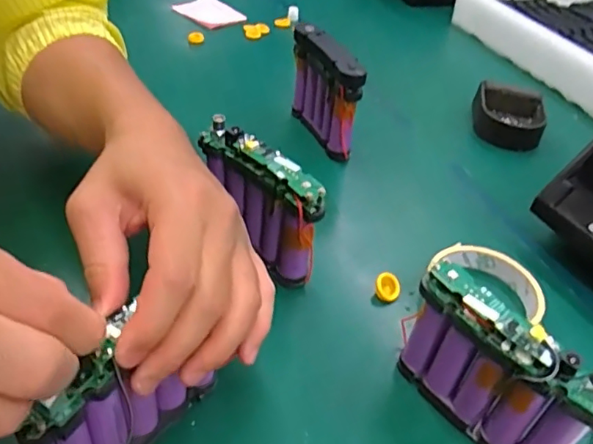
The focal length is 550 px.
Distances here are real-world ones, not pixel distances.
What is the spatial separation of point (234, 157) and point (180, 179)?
0.132 metres

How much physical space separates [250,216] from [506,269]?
212 mm

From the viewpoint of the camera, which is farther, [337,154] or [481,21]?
[481,21]

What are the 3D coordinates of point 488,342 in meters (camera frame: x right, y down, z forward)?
(0.105, 0.066, 0.300)

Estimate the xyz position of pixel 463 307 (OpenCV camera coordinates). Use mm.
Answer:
(94, 48, 309)

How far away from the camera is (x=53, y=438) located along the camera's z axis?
9.08 inches

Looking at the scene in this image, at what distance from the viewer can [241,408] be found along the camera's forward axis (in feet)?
1.109

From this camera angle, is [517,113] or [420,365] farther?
[517,113]

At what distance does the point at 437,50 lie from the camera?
90.0 centimetres

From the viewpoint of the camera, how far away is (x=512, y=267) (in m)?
0.437

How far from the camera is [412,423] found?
34.9 cm

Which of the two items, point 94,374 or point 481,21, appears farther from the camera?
point 481,21

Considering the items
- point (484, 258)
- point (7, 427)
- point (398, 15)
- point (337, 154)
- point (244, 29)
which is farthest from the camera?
point (398, 15)

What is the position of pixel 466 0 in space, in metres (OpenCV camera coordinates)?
(0.272, -0.356, 0.881)

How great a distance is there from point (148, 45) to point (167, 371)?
1.856ft

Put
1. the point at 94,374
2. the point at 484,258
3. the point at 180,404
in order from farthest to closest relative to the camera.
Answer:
1. the point at 484,258
2. the point at 180,404
3. the point at 94,374

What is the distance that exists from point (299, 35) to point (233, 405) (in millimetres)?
377

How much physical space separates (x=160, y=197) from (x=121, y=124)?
0.074 meters

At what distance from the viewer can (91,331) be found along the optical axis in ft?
0.715

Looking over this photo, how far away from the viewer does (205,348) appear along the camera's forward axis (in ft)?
0.892

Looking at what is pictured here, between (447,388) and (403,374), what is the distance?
33 mm

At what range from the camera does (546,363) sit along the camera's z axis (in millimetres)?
279

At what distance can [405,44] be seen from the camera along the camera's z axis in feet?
3.037
